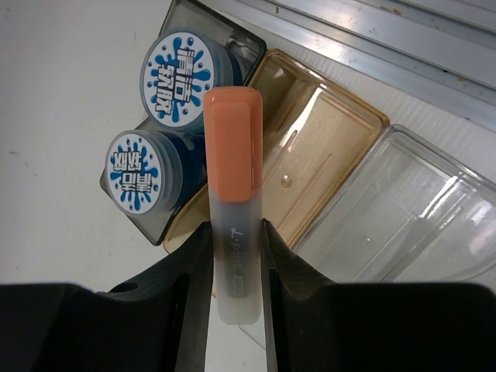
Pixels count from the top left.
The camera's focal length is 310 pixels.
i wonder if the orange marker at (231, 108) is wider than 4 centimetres No
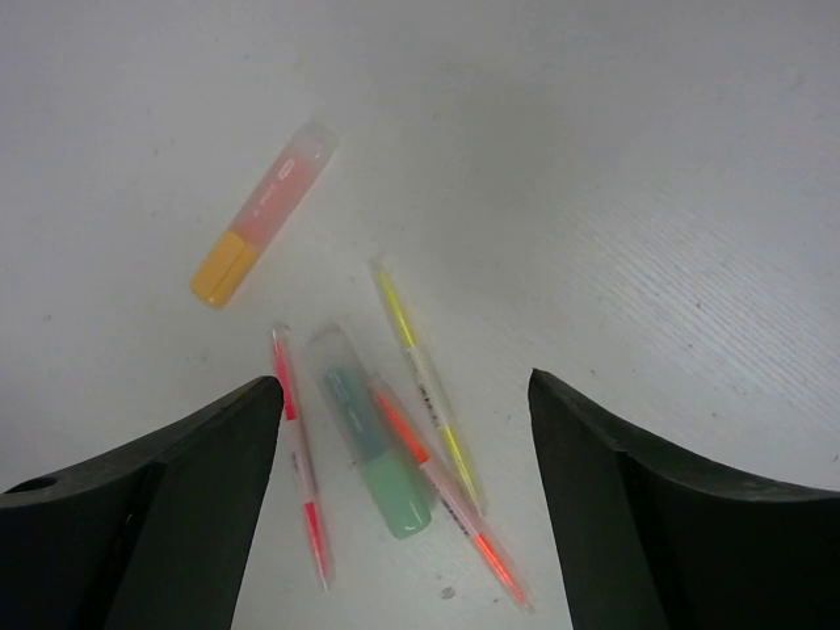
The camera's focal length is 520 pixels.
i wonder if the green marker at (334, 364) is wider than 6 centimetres No
